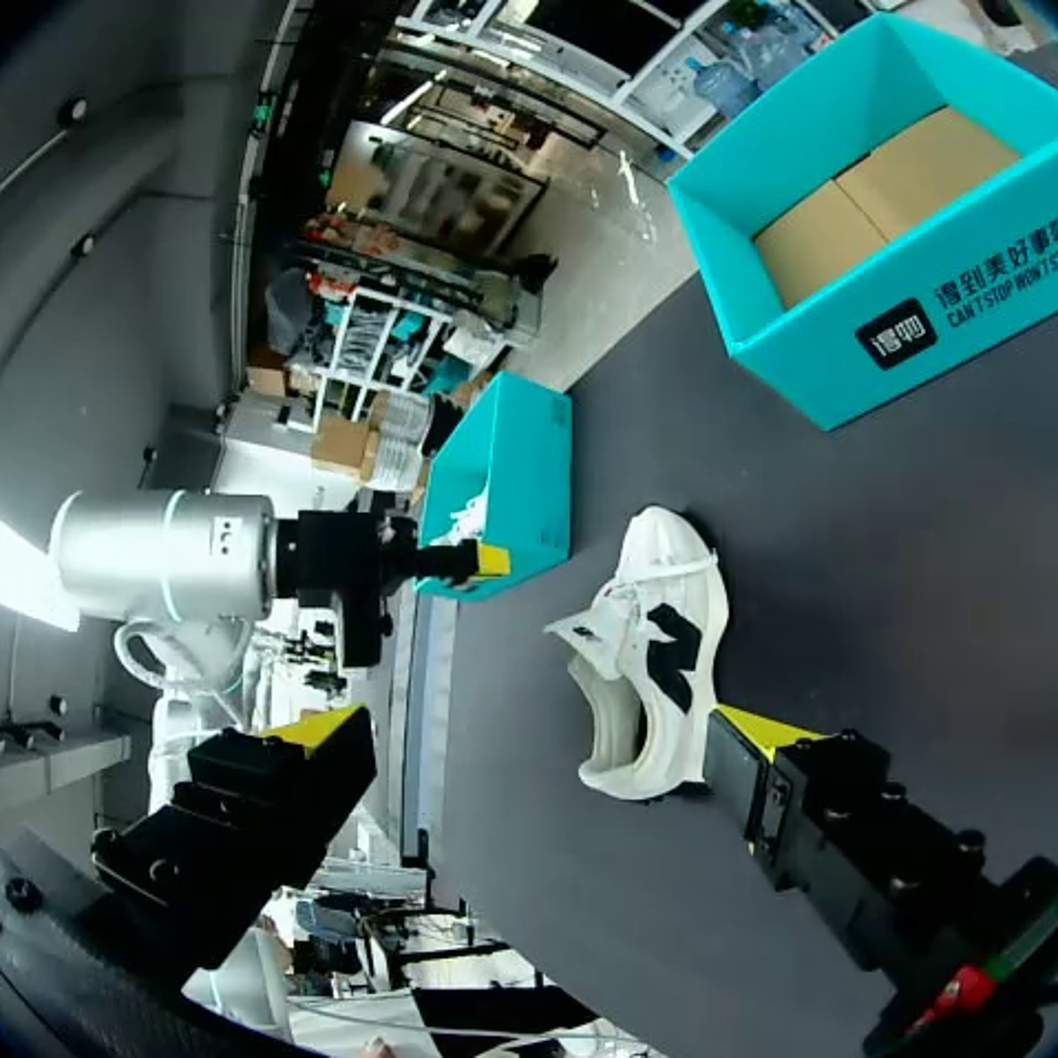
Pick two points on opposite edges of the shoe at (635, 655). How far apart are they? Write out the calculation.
True span: about 14.4 cm
Endpoints: (569, 671), (720, 637)
Apparent span = sqrt((720 - 569)^2 + (671 - 637)^2) = 155 px
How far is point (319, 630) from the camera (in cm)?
386.5
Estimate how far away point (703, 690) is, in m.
0.386
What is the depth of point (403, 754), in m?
1.317
